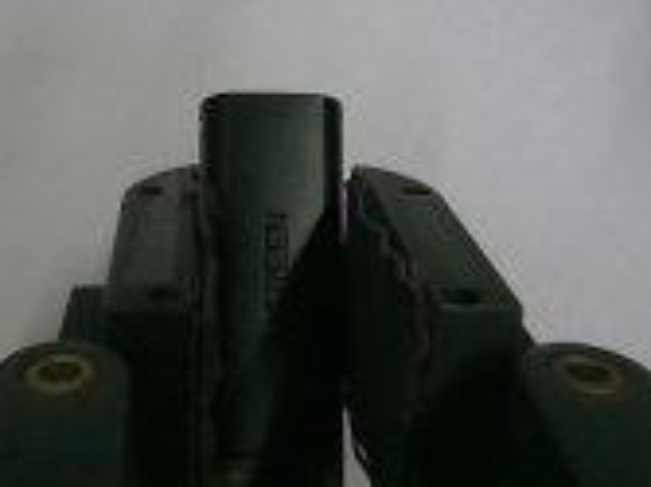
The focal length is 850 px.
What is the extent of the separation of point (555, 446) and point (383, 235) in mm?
28

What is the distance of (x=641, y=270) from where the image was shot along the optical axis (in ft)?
0.496

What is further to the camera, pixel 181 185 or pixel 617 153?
pixel 617 153

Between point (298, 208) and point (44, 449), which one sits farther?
point (298, 208)

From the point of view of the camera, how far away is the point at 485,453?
8.0cm

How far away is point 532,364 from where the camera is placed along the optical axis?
3.03 inches

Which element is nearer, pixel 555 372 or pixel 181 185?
pixel 555 372

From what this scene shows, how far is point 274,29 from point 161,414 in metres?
0.096

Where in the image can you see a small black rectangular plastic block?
(270, 333)

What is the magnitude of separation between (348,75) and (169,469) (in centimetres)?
9.3

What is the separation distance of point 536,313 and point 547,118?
0.036m

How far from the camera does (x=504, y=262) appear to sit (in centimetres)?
14.8

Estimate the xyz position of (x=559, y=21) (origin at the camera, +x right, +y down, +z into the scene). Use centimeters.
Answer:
(4.2, -4.1, 16.3)

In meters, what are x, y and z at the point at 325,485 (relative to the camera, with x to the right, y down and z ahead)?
(0.000, 0.025, 0.090)

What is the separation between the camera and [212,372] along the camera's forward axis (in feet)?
0.288

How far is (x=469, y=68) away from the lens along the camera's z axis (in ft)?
0.518

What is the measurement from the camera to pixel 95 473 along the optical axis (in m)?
0.059

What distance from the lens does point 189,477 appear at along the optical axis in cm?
7.9
